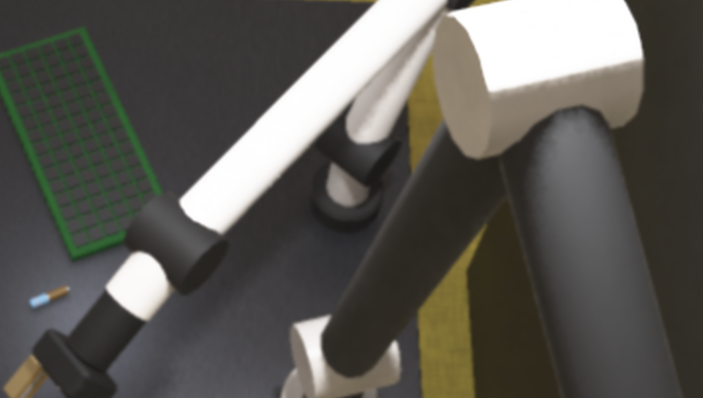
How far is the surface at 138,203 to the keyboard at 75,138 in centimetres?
Roughly 12cm in a straight line.
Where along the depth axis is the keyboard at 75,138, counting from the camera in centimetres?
It's 161cm away.
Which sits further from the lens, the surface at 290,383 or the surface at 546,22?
The surface at 290,383 is deeper.
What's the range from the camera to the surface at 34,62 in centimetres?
The camera is 166cm from the surface at 34,62.
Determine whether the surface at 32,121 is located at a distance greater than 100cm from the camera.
Yes
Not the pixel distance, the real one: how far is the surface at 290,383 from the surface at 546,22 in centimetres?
Roughly 81cm in a straight line.
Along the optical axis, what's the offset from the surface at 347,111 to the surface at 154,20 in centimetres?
Roughly 23cm.
